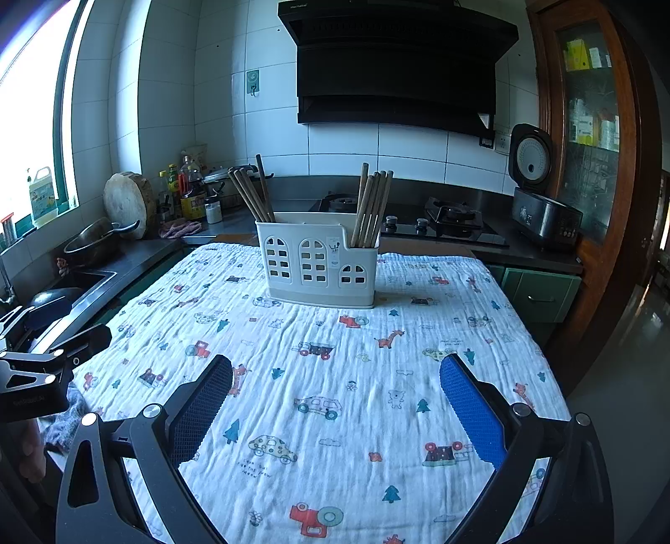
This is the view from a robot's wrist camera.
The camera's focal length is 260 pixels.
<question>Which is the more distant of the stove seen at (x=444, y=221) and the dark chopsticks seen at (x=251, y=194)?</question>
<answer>stove</answer>
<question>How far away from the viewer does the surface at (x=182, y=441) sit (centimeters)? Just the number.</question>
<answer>6.2</answer>
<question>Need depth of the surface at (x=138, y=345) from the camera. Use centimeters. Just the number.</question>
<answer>33.2</answer>
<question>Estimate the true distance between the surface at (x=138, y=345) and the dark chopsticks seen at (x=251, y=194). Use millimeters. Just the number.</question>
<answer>310</answer>
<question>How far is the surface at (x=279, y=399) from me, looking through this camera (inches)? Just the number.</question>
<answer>10.8</answer>
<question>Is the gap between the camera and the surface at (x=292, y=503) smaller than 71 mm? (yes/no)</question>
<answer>no</answer>
